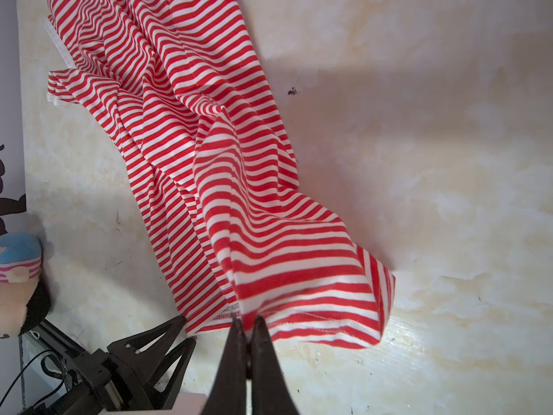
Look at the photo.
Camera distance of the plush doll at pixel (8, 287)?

About 0.355 m from the camera.

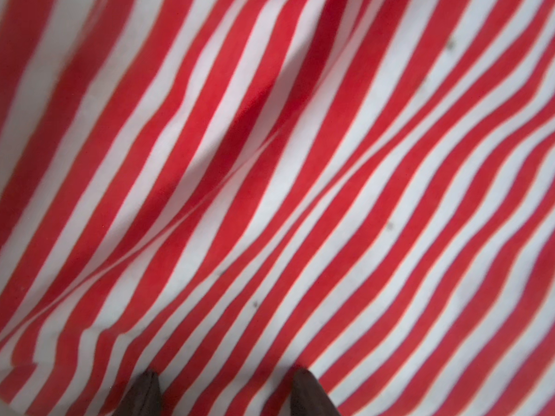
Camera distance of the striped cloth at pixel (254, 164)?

About 0.078 m from the camera.

